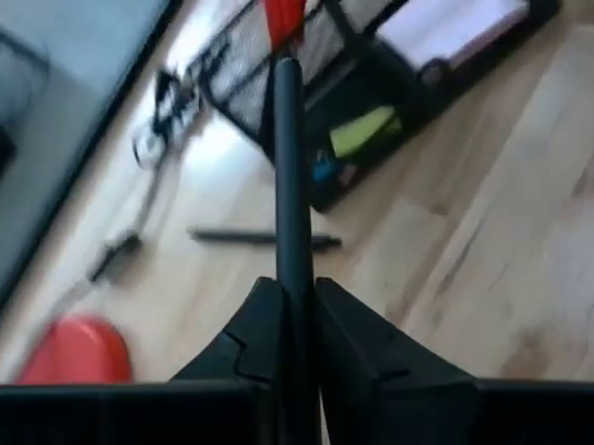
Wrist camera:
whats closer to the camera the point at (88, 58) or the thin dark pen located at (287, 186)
the thin dark pen located at (287, 186)
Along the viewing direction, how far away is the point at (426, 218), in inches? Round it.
11 in
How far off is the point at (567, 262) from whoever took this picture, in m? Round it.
0.23 m
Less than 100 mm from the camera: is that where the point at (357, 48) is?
no
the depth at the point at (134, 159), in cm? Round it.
45 cm
